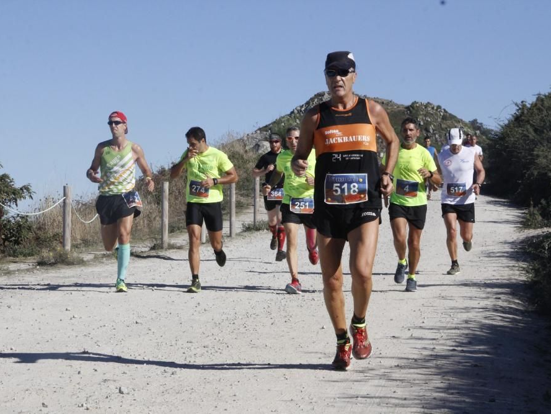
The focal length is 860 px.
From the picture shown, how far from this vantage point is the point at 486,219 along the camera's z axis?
23012 millimetres

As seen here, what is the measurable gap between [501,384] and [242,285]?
6.30 metres

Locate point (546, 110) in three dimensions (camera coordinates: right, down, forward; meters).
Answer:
(10.19, -3.61, 32.10)

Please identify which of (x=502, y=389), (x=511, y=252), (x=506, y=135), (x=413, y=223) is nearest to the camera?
(x=502, y=389)

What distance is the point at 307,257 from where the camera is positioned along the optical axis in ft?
52.1

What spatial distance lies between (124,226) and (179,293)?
3.74ft

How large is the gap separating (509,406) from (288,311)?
173 inches

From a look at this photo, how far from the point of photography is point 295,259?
11.3 m

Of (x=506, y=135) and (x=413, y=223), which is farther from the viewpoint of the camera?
(x=506, y=135)

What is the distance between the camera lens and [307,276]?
1303 centimetres

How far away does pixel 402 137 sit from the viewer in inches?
463

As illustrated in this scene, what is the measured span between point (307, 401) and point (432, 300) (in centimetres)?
491

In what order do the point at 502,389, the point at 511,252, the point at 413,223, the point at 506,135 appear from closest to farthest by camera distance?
the point at 502,389
the point at 413,223
the point at 511,252
the point at 506,135

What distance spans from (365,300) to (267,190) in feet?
21.9

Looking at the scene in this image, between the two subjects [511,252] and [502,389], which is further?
[511,252]

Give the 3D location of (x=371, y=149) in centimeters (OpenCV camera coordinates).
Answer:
(75, -44, 665)

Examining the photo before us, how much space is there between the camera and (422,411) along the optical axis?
5.40m

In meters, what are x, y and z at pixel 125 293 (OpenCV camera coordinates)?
(-1.96, 1.13, 11.27)

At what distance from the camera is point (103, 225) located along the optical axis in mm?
11551

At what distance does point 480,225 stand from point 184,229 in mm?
7513

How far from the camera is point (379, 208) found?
672 centimetres

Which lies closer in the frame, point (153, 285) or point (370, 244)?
point (370, 244)

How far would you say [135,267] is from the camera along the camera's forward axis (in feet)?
47.9
